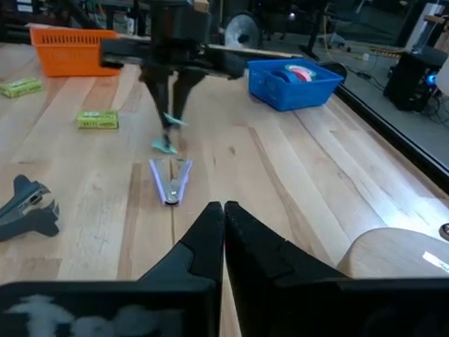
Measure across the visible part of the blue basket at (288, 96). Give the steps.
Physical size ≈ 15.9 cm
Edges: (249, 87), (338, 82)
Size in pixels = sqrt((338 - 249)^2 + (87 - 82)^2) = 89 px
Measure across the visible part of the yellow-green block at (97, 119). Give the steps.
Physical size ≈ 5.3 cm
Edges: (76, 119), (118, 119)
Size in pixels = 118 - 76 = 42 px
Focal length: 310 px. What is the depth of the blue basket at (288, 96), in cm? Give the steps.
Depth = focal length * physical size / size in pixels = 310 * 15.9 / 89 = 55.4 cm
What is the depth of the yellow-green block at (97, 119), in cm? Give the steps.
Depth = focal length * physical size / size in pixels = 310 * 5.3 / 42 = 39.1 cm
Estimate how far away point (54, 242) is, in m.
0.251
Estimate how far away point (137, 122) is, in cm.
43.5
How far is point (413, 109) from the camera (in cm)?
303.2
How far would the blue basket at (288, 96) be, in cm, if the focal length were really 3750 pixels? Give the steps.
Depth = focal length * physical size / size in pixels = 3750 * 15.9 / 89 = 669.9 cm
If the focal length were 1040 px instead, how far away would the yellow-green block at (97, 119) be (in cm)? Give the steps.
Depth = focal length * physical size / size in pixels = 1040 * 5.3 / 42 = 131.2 cm
